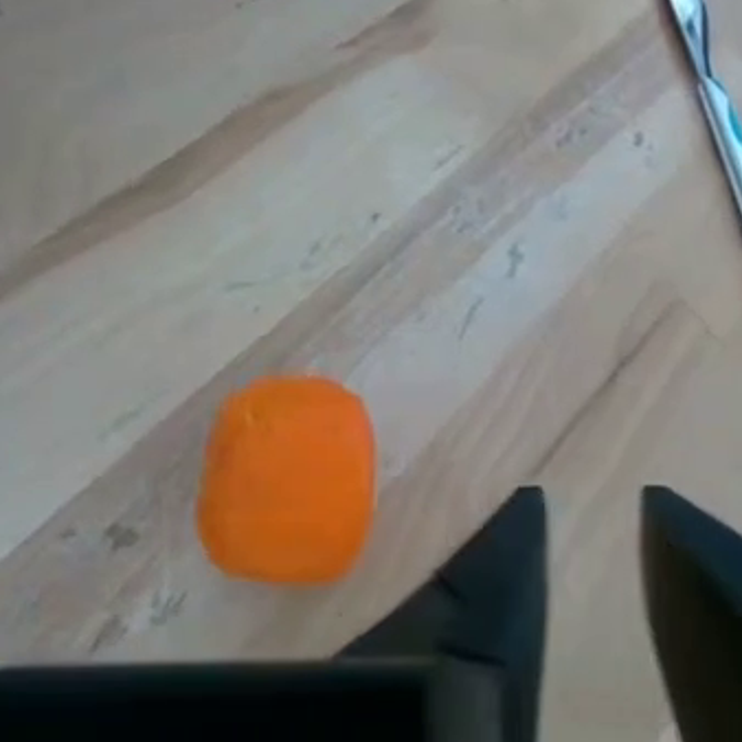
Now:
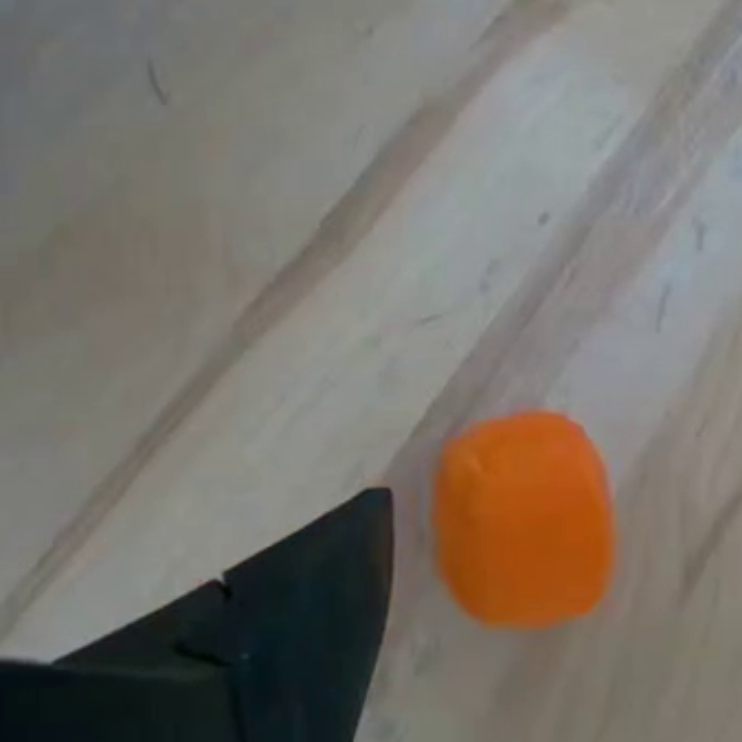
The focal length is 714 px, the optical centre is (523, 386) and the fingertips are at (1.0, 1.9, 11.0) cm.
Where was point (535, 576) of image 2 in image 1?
[284, 527]
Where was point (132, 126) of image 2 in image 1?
out of view
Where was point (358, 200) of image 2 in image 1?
[196, 157]
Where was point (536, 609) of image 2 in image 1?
[280, 559]
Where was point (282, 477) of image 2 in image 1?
[51, 406]
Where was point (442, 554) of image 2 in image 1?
[202, 507]
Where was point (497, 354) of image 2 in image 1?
[303, 331]
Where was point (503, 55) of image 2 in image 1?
[365, 64]
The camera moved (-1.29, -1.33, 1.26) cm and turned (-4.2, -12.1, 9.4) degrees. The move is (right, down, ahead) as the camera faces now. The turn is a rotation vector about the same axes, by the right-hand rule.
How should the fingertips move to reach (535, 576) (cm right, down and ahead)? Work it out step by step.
Same point in image 1: (284, 527)
Lens distortion: small
Without the rotation = (284, 527) rotated by (4.2, 12.1, -9.4) degrees = (464, 492)
Parallax in y = 492 - 576 = -84 px
Pixels from centre = 492 - 386 = 106 px
Depth = (focal length * move down - pixels from centre * move ahead) / parallax = (714 * (-1.33) - 106 * 1.26) / (-84) = (-949.62 - 133.56) / (-84) = -1083.18 / (-84) = 12.9 cm
Right of the camera = (x - centre x) * depth / focal length = (535 - 523) * 12.9 / 714 = 0.2 cm
Down from the camera = (y - centre y) * depth / focal length = (576 - 386) * 12.9 / 714 = 3.4 cm
From the fingertips = (right, down, depth) - fingertips = (0.2, 3.4, 12.9) - (1.0, 1.9, 11.0) = (-0.8, 1.5, 1.9) cm
Would the fingertips close on that exact spot? no
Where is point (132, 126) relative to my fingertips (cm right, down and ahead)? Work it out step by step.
Same point in image 1: out of view, so can't triangulate
Depth by eye: about 16.9 cm
Right of the camera: about -9.4 cm
Down from the camera: about -6.3 cm
From the fingertips = (right, down, depth) - fingertips = (-9.4, -6.3, 16.9) - (1.0, 1.9, 11.0) = (-10.4, -8.2, 5.9) cm
Would the fingertips close on that exact spot? no
